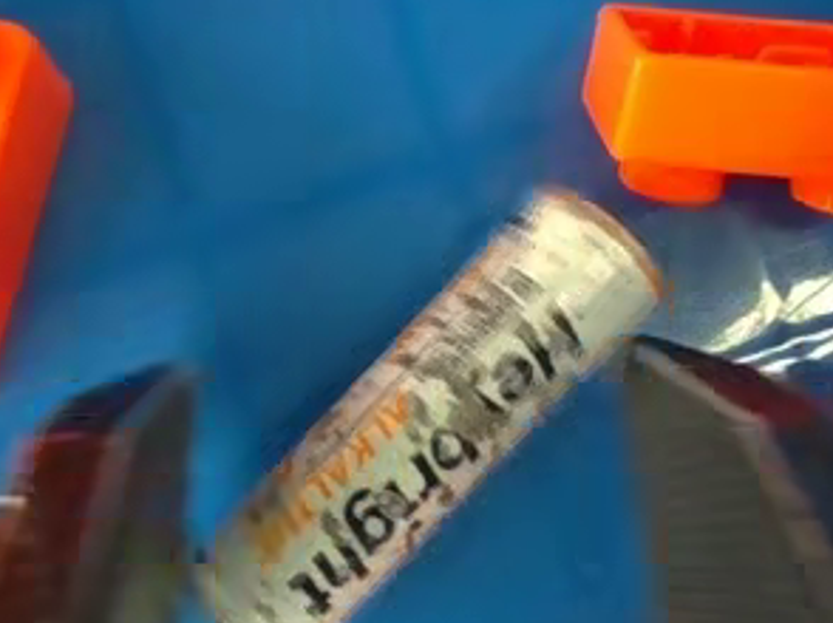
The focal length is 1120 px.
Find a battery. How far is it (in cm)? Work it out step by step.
Pixel: (562, 287)
Edges: (364, 376), (476, 484)
Apparent span = sqrt((476 - 364)^2 + (484 - 376)^2) = 156 px
Real span ≈ 1.3 cm
Distance = focal length * real span / apparent span = 1120 * 1.3 / 156 = 9.3 cm
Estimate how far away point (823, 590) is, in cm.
6.8
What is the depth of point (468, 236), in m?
0.102
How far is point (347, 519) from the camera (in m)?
0.093
